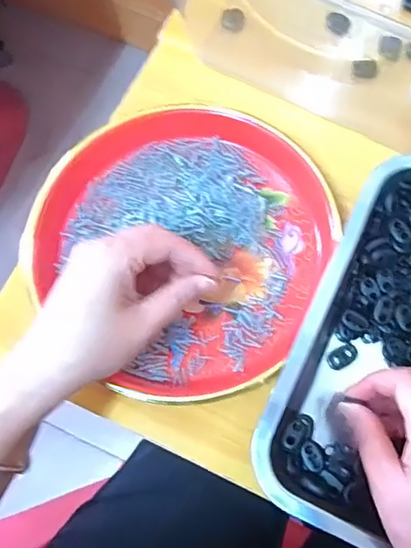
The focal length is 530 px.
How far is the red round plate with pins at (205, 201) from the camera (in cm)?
38.1
